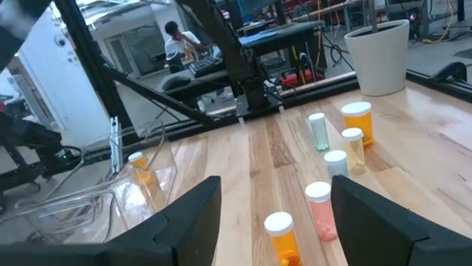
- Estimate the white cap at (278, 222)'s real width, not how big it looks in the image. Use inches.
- About 1.1 in across.
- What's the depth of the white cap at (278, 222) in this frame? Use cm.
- It's 29.1 cm away.
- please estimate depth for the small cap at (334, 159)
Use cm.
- Estimated at 38.1 cm.
